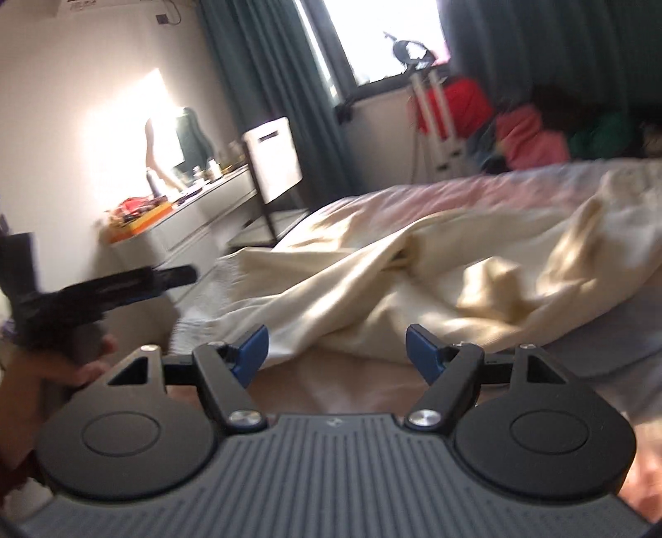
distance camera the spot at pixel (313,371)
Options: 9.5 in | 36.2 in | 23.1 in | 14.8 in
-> 14.8 in
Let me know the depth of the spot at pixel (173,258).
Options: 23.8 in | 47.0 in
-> 47.0 in
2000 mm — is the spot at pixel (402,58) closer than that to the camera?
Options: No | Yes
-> Yes
